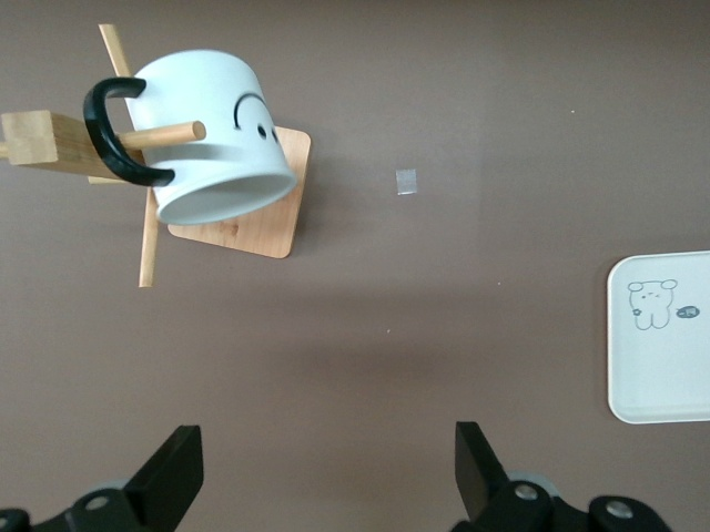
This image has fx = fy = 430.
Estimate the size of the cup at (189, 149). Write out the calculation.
Real size ≈ 13.2 cm
Edge pixels: (155, 61), (218, 221)
Size in the image = sqrt((218 - 155)^2 + (221 - 61)^2) = 172 px
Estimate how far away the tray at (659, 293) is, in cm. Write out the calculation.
Real size ≈ 21.9 cm
Edge pixels: (658, 255), (658, 422)
Size in the image = 422 - 255 = 167 px
Depth = focal length * real size / size in the image = 430 * 21.9 / 167 = 56.4 cm
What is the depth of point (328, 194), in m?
0.543
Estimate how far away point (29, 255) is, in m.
0.570
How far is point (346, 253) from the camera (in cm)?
55.1
